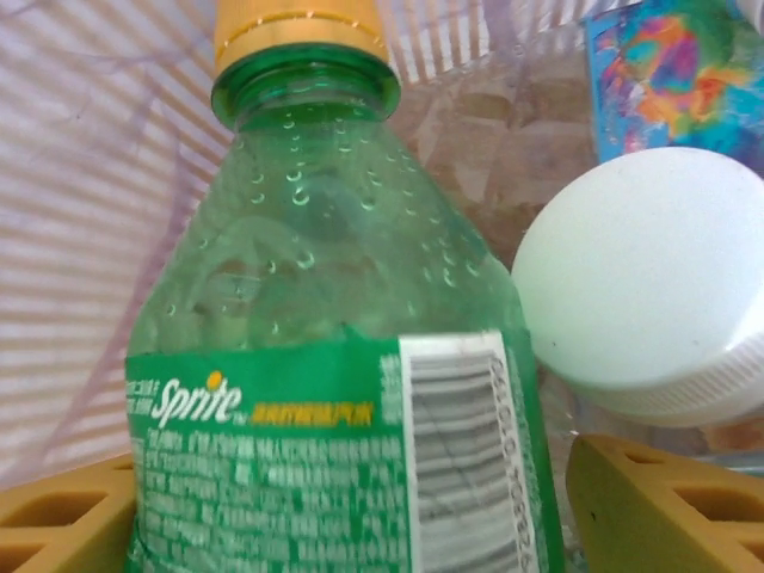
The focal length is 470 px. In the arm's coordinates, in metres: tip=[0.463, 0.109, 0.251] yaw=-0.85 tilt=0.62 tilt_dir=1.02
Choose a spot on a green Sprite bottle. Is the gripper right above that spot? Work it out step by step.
Green Sprite bottle: pixel (336, 300)
Going straight down, the gripper lands at: (386, 461)
Error right in the image ≈ 0.001 m
Error up in the image ≈ 0.028 m
Image right, in the arm's axes = (cos(yaw), sin(yaw)) = (cos(-0.85), sin(-0.85)) = (0.660, -0.751)
Image up, in the arm's axes = (-sin(yaw), cos(yaw)) = (0.751, 0.660)
Move = error right * image right + error up * image up = 0.001 * (0.660, -0.751) + 0.028 * (0.751, 0.660) = (0.022, 0.018) m
Target = tip + move = (0.463, 0.109) + (0.022, 0.018) = (0.485, 0.127) m
Length of the move = sqrt(0.022^2 + 0.018^2) = 0.028 m
Lined up (within 0.02 m)? 0.028 >= 0.02, so no
